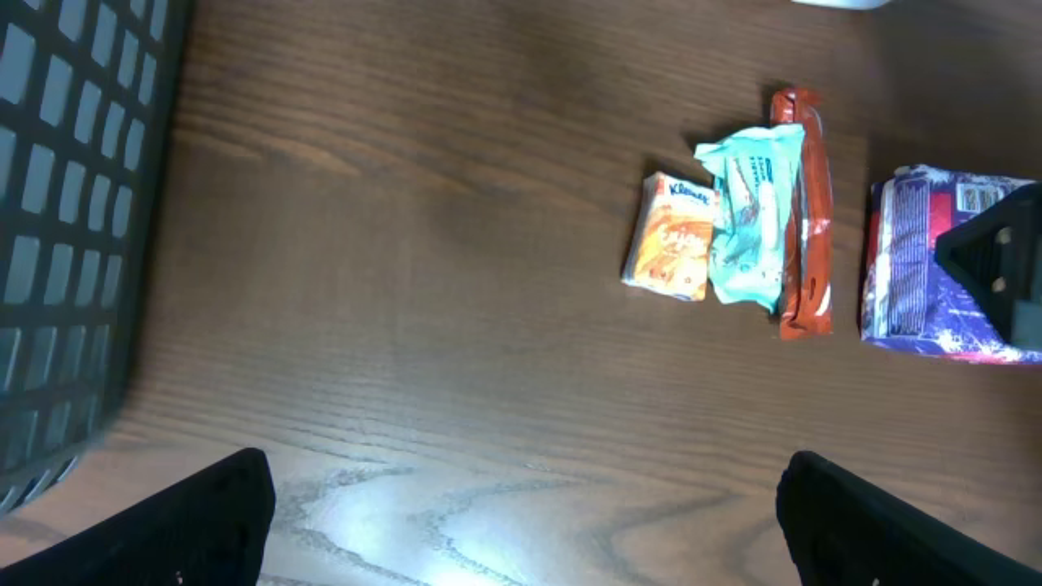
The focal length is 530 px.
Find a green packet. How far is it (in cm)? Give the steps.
Pixel: (754, 161)
Opposite edges: (726, 303), (751, 129)
Apparent size = √((751 − 726)² + (303 − 129)²) = 176 px
True size ≈ 11.5 cm
Distance = focal length × true size ÷ apparent size = 530 × 11.5 ÷ 176 = 34.6 cm
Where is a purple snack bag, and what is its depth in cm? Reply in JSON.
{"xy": [923, 319], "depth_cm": 34.0}
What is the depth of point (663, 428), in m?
0.360
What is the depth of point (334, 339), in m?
0.333
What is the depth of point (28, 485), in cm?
24.2
